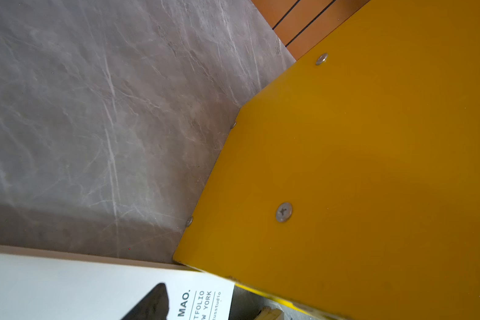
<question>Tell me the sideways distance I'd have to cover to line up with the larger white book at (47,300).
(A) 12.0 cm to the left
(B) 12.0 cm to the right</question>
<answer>A</answer>
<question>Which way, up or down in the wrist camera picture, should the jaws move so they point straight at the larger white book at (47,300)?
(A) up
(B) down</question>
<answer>B</answer>
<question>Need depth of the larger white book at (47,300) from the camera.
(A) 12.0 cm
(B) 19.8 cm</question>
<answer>A</answer>
